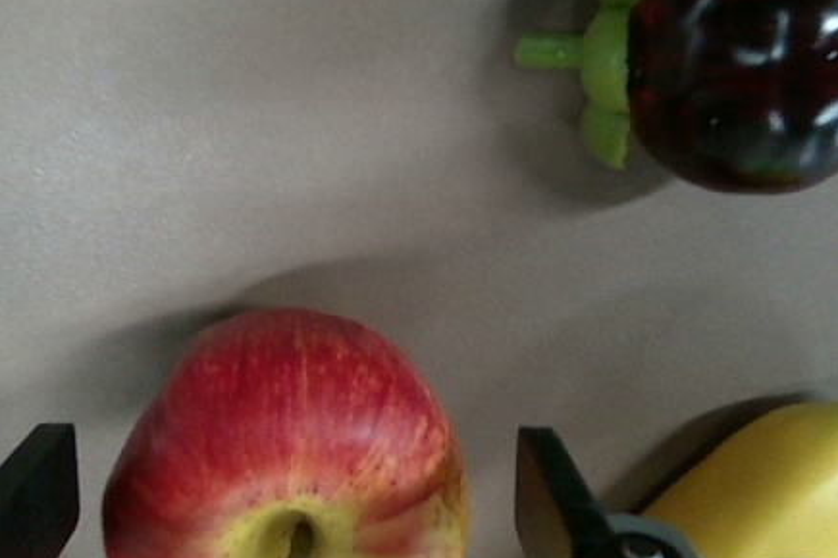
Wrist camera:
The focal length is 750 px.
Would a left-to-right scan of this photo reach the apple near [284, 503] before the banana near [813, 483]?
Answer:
yes
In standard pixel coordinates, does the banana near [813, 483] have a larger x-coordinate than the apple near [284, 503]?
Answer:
yes
